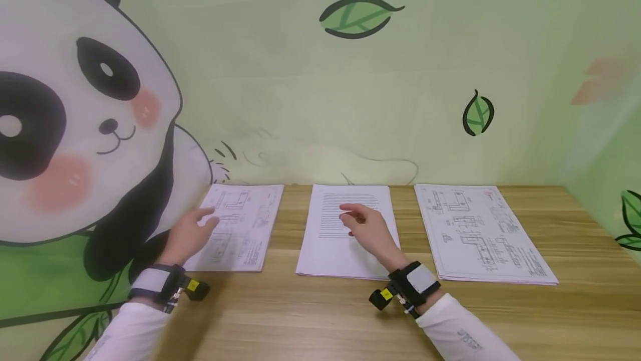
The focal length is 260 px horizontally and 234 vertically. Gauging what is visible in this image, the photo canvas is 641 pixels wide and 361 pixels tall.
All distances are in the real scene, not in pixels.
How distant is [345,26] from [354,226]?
389 mm

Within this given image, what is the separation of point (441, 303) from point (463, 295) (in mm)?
139

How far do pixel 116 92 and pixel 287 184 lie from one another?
44.5 centimetres

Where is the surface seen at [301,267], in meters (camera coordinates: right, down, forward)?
(-0.048, 0.201, 0.540)

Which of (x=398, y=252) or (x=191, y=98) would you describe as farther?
(x=191, y=98)

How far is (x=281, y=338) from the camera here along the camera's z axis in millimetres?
450

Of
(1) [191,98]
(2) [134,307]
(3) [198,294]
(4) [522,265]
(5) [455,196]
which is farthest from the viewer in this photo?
(5) [455,196]

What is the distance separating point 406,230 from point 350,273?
23.8 centimetres

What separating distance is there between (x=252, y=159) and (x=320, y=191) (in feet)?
0.698

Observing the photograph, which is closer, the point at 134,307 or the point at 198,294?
the point at 134,307

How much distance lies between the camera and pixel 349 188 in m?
0.738

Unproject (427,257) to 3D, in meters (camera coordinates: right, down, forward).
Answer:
(0.217, 0.181, 0.550)

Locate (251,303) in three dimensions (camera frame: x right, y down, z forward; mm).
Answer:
(-140, 261, 495)

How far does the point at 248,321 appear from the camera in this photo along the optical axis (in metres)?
0.471

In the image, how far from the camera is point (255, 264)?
0.554m

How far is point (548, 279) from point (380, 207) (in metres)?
0.353

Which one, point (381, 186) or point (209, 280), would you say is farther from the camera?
point (381, 186)

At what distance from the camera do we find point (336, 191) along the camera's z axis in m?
0.725

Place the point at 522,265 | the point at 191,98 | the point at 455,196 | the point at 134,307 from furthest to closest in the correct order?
the point at 455,196
the point at 191,98
the point at 522,265
the point at 134,307

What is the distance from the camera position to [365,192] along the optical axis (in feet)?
2.355

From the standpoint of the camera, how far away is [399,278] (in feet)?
1.270

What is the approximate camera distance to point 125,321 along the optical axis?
1.067ft

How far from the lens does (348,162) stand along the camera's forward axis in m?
0.703
